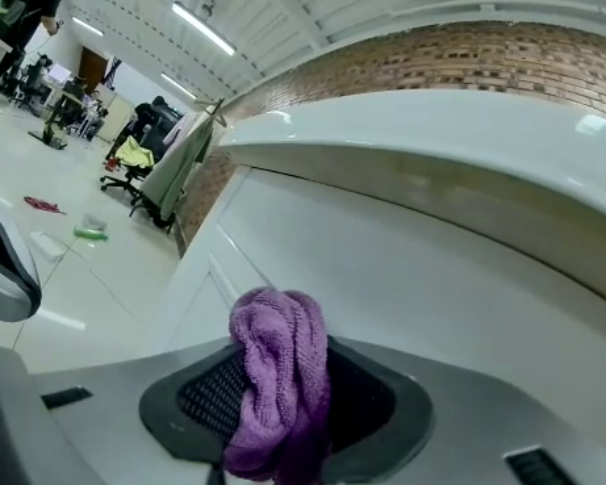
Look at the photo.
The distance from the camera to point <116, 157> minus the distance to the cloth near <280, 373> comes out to 145.8 cm.
